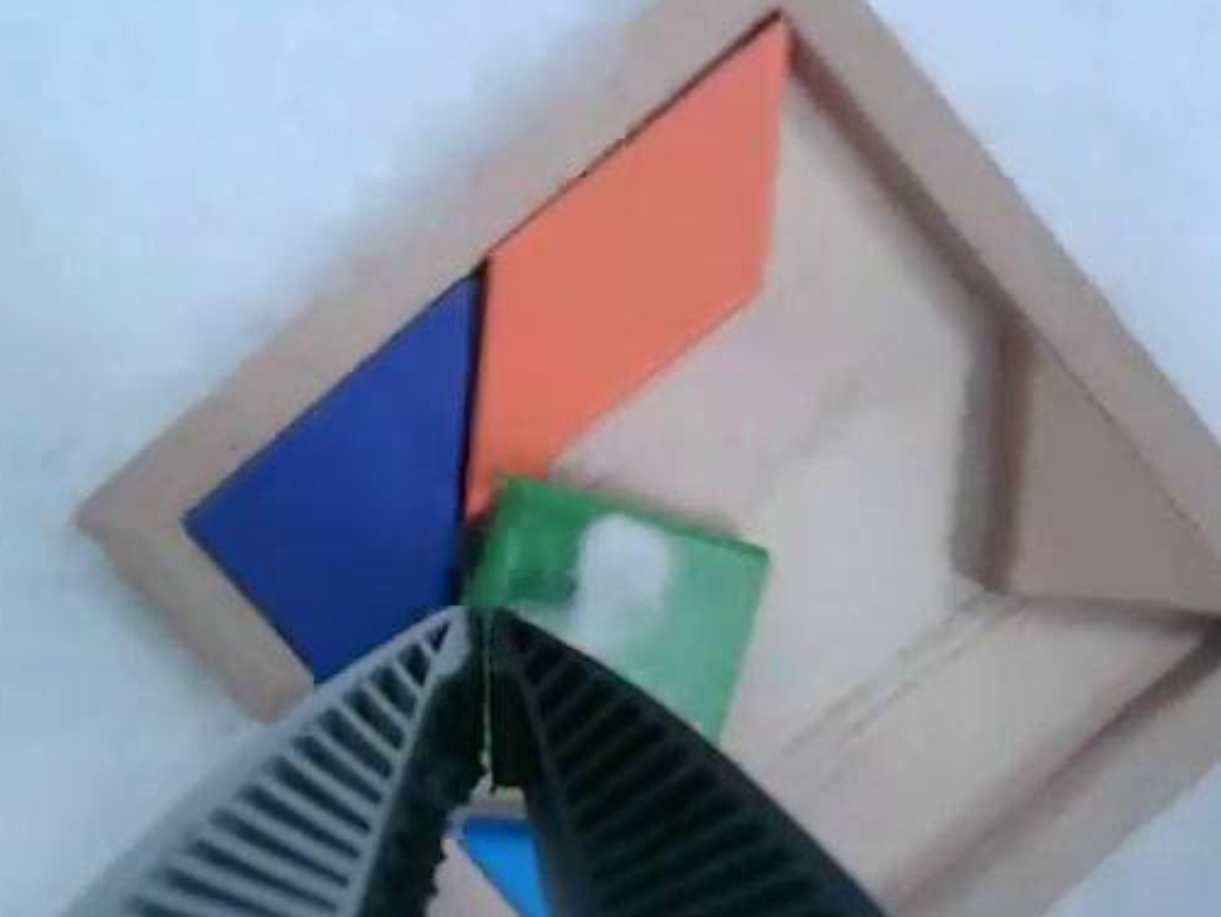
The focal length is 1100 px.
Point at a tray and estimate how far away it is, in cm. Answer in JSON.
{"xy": [1037, 237], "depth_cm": 14.7}
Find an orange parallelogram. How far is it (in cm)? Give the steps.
Position in the image: (636, 268)
Opposite edges: (565, 189), (694, 345)
Span in pixels = sqrt((694 - 565)^2 + (345 - 189)^2) = 202 px
Real span ≈ 2.6 cm
Depth = focal length * real span / span in pixels = 1100 * 2.6 / 202 = 14.2 cm
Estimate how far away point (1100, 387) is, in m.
0.149
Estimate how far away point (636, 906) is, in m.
0.086
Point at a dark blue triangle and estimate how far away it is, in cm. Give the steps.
Position in the image: (353, 512)
Opposite edges: (326, 396), (460, 553)
Span in pixels = sqrt((460 - 326)^2 + (553 - 396)^2) = 206 px
Real span ≈ 2.7 cm
Depth = focal length * real span / span in pixels = 1100 * 2.7 / 206 = 14.4 cm
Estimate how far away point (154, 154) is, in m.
0.148
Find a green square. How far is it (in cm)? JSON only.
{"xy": [621, 597], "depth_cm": 14.1}
